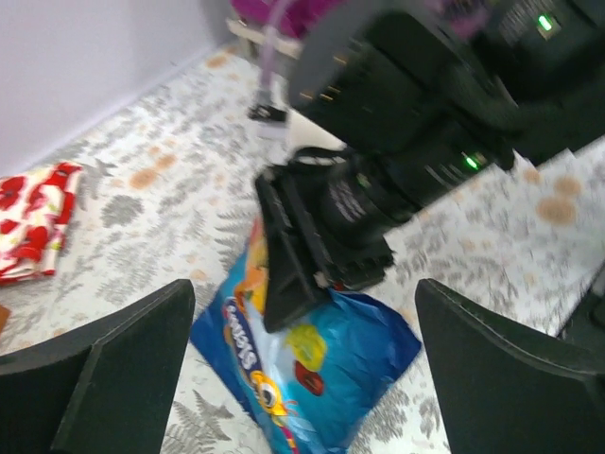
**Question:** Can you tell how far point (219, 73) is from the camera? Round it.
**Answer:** 72 centimeters.

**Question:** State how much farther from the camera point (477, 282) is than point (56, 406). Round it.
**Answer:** 34 centimeters.

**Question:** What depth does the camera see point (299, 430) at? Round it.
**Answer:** 27 centimeters.

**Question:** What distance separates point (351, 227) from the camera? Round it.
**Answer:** 25 centimeters.

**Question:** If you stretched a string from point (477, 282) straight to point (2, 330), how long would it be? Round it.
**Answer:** 53 centimeters.

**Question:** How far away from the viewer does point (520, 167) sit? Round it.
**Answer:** 48 centimeters.

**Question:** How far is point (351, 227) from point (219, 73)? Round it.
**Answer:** 57 centimeters.

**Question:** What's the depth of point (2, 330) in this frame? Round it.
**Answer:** 47 centimeters.

